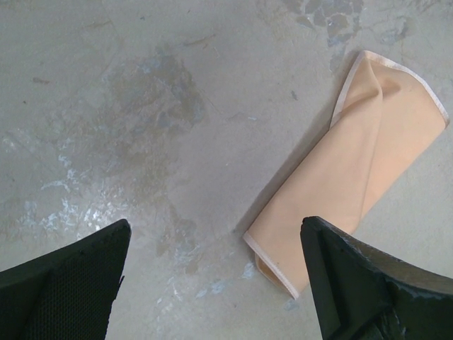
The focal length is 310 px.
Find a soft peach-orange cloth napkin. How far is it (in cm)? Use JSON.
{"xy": [391, 117], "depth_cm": 31.7}
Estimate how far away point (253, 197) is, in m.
0.320
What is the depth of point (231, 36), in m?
0.299
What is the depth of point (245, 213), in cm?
32.0
